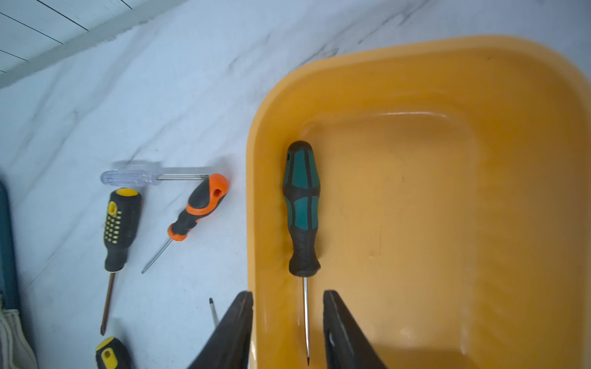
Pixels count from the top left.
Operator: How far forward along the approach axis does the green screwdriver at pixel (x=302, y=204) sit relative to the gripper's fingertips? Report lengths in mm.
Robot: 71 millimetres.
